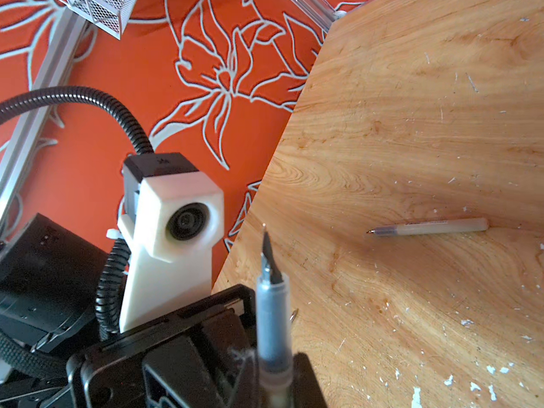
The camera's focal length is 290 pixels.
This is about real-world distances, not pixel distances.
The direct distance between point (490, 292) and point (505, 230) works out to 4.9 centimetres.
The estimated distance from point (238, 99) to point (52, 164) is 38.2 centimetres.
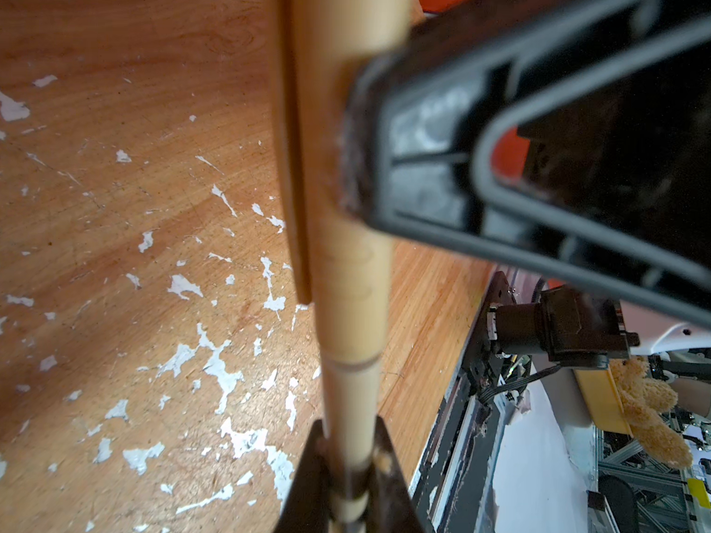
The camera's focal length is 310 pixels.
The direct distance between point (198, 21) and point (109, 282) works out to 17.7 centimetres.
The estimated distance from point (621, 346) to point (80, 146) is 45.9 centimetres.
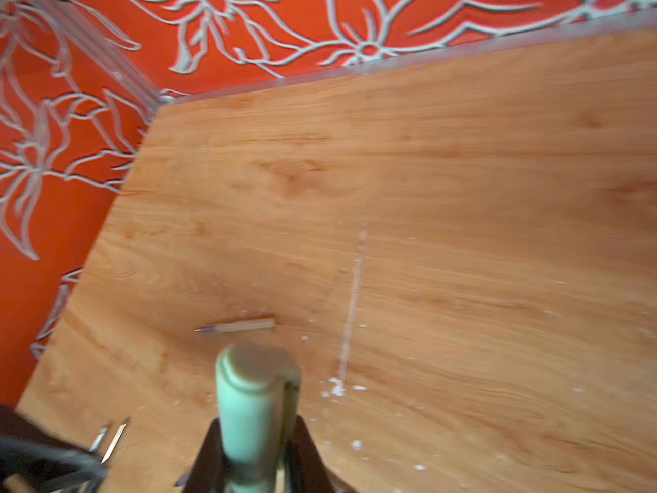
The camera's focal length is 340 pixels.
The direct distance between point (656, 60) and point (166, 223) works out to 57.8 centimetres.
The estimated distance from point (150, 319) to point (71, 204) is 33.9 centimetres.
